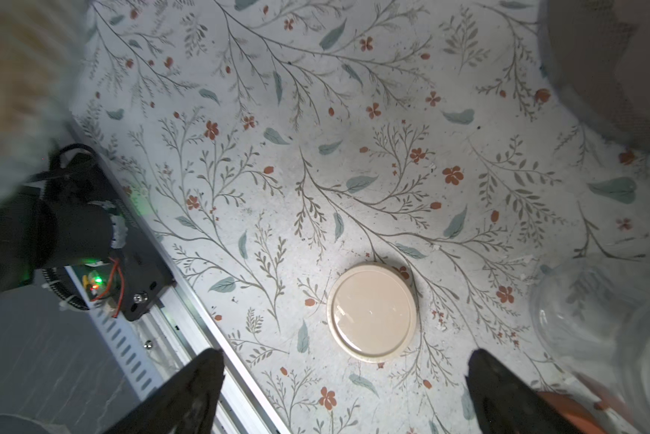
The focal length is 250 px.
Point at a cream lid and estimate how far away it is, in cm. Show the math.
Location: (372, 317)
Edge pixels: (330, 328), (412, 297)
Apparent span = √((412 − 330)² + (328 − 297)²) = 88 px
Actual span ≈ 7.7 cm
Distance = focal length × actual span / apparent span = 250 × 7.7 / 88 = 21.9 cm
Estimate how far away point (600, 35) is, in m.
0.161
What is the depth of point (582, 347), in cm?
20.0
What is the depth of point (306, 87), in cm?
25.7
